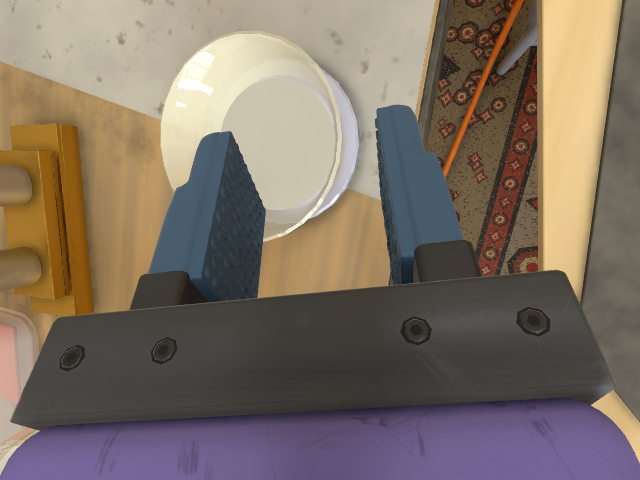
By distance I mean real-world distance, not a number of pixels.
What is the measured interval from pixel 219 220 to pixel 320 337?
0.157 ft

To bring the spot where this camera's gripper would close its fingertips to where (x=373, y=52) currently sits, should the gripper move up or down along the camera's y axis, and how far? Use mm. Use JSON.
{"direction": "up", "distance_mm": 71}

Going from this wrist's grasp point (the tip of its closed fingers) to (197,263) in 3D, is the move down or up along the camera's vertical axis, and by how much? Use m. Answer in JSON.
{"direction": "down", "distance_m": 0.030}

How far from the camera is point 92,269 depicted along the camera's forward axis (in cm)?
28.7

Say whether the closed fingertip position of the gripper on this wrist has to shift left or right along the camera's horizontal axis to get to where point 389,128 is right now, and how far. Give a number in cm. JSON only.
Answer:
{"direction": "right", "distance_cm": 2.1}

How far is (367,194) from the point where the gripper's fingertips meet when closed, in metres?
0.086

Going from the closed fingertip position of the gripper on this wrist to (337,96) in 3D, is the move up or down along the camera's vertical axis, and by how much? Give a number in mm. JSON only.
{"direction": "up", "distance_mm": 50}

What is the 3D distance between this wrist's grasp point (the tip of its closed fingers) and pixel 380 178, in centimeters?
2.3

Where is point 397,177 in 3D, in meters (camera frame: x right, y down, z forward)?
(0.019, -0.015, 0.093)

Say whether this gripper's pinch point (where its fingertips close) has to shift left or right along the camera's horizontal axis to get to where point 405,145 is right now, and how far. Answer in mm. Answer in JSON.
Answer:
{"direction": "right", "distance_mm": 24}

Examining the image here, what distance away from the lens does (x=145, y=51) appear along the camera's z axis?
0.242 m

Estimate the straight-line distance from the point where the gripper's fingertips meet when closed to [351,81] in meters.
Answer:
0.097

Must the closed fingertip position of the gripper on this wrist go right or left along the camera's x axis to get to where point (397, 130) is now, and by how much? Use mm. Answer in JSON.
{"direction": "right", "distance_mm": 22}

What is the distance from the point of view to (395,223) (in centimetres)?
8.5

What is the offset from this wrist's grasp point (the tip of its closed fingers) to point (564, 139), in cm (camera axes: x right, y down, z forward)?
(10.6, -1.8, 3.6)

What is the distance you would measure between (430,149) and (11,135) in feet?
2.859

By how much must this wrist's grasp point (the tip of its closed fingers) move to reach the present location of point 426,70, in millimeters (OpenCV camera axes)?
(55, -59, 63)

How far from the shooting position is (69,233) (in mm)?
270

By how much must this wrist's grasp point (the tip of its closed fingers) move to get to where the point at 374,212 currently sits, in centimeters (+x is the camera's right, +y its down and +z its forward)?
(3.2, 1.0, 8.2)

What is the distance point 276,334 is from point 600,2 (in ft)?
0.603
